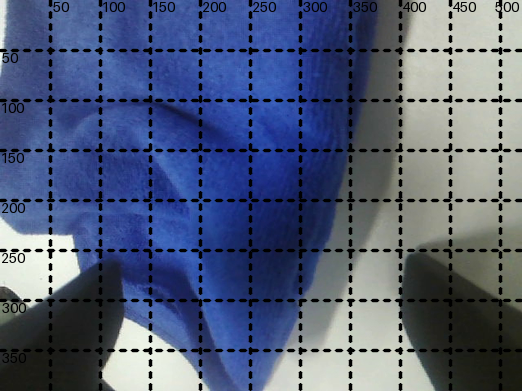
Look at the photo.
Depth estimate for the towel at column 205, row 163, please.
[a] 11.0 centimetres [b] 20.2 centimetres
[a] 11.0 centimetres
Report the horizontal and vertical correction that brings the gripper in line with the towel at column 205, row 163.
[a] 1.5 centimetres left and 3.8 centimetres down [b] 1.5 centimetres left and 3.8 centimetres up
[b] 1.5 centimetres left and 3.8 centimetres up
